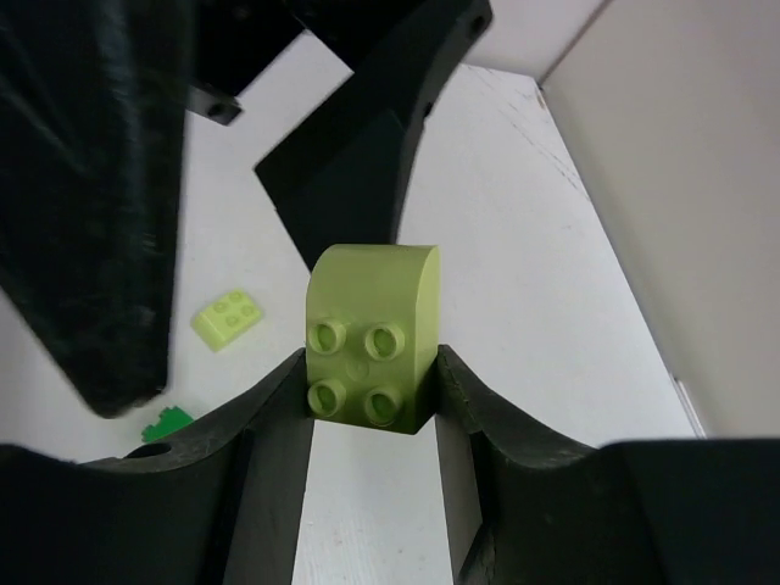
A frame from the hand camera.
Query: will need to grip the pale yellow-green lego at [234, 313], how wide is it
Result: ~1.4 inches.
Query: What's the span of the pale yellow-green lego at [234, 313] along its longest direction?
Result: ~2.0 inches.
